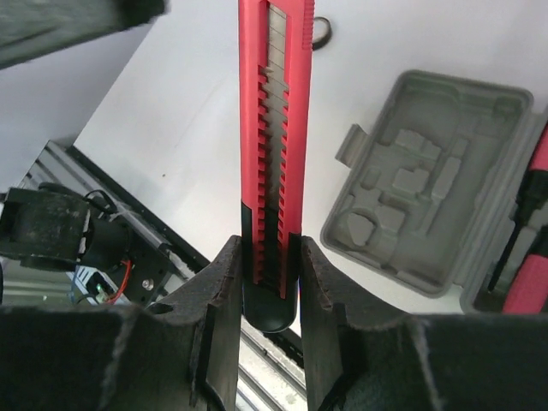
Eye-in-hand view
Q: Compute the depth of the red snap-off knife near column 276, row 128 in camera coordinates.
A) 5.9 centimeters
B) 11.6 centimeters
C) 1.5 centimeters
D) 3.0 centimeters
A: B
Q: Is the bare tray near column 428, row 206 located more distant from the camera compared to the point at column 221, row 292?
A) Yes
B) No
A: A
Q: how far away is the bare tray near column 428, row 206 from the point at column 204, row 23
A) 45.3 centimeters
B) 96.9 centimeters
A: A
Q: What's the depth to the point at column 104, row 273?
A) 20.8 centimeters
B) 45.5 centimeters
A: B
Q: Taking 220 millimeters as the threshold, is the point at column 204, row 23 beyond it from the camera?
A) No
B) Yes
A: B
